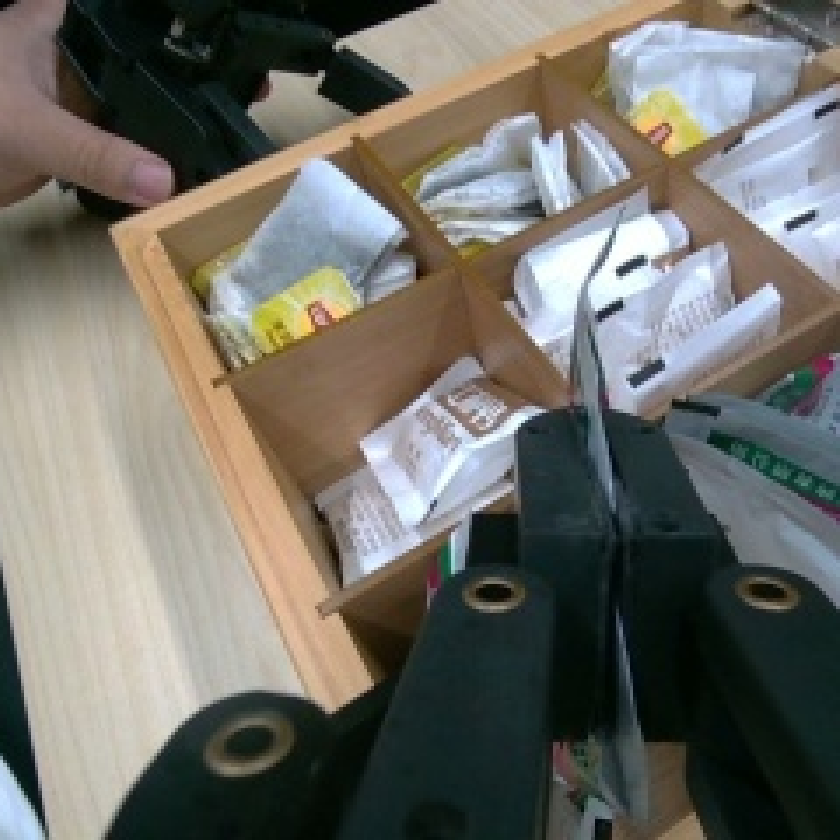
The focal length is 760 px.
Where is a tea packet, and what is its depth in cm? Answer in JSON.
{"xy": [439, 453], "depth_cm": 19.5}
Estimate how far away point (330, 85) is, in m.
0.343
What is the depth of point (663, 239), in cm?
22.4
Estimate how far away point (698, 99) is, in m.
0.251
